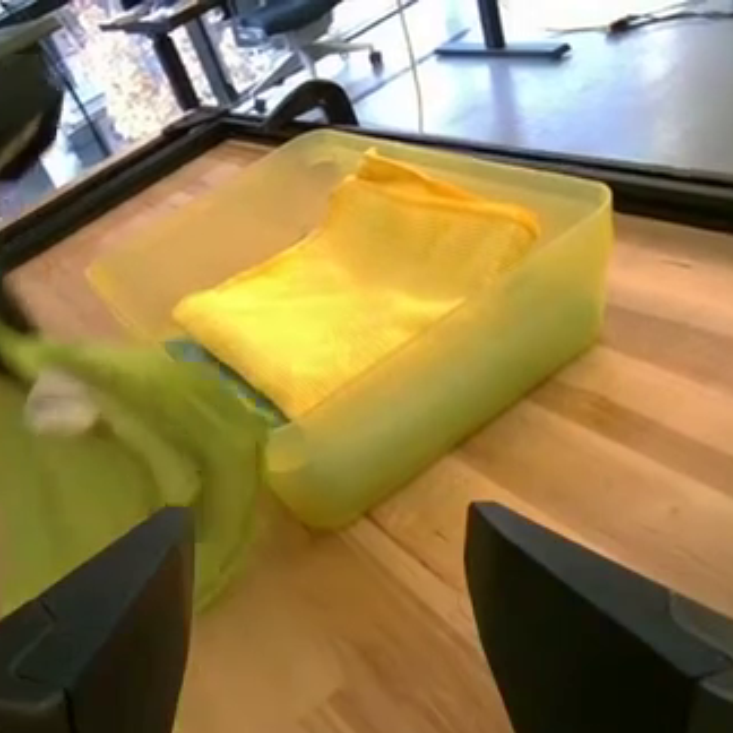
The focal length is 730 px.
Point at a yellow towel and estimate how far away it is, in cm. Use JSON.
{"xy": [347, 281], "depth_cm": 40.1}
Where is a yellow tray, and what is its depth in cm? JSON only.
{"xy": [483, 374], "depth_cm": 29.9}
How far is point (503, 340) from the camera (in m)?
0.294
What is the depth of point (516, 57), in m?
2.930
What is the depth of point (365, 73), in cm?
335.8
